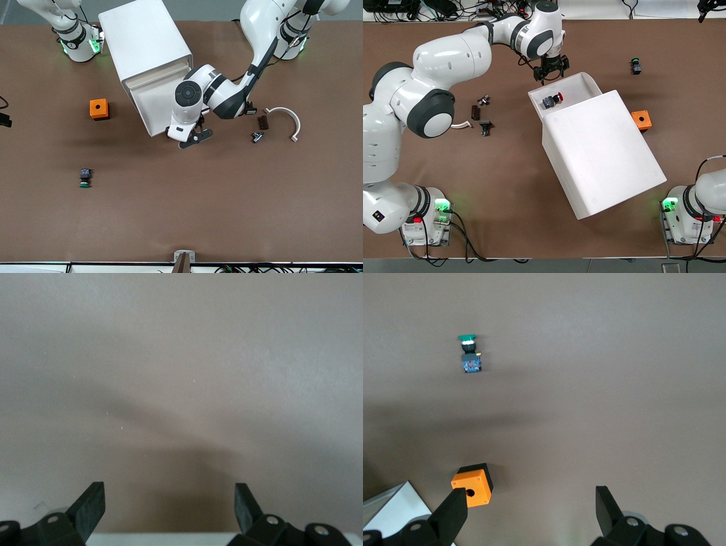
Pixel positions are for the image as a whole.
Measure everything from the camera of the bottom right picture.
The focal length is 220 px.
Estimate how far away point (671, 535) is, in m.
0.09
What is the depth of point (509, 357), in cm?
49.8
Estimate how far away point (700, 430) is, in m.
0.57
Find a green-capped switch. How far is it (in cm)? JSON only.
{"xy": [469, 354], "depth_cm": 46.6}
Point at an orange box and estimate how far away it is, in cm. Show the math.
Pixel: (473, 484)
Endpoints: (468, 466), (476, 506)
Apparent size = √((476 − 468)² + (506 − 466)²) = 41 px
True size ≈ 9.7 cm
Depth = focal length × true size / apparent size = 220 × 9.7 / 41 = 52.0 cm
